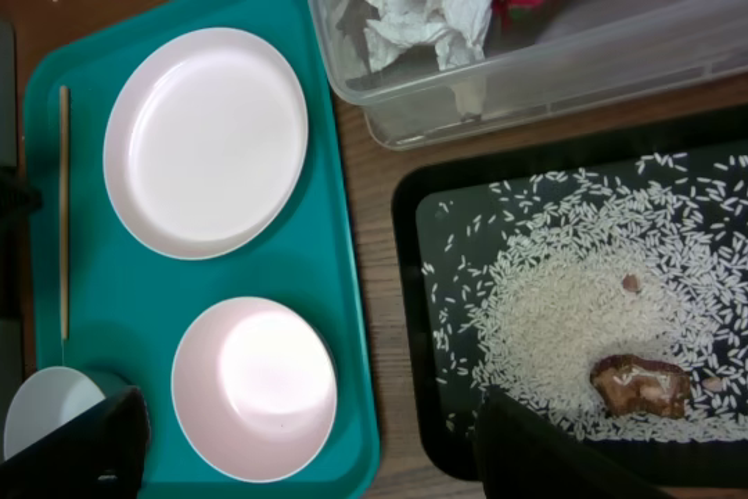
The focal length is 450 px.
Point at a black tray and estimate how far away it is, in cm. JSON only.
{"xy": [683, 465], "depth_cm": 25.1}
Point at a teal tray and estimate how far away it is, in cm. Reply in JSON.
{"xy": [141, 293], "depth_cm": 38.7}
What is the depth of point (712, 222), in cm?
25.5
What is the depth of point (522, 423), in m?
0.075
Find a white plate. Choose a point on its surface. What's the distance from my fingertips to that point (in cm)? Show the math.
Where the fingertips would meet: pixel (308, 412), depth ≈ 9.5 cm
White plate: pixel (207, 126), depth ≈ 37.1 cm
Ahead = object depth − fingertip depth = 37.1 − 9.5 = 27.6 cm
Right of the fingertips ≈ -8.4 cm
Down from the fingertips ≈ -13.5 cm
Total distance = √(ahead² + right² + down²) = √(27.6² + (-8.4)² + (-13.5)²) = 31.9 cm
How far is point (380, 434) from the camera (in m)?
0.309
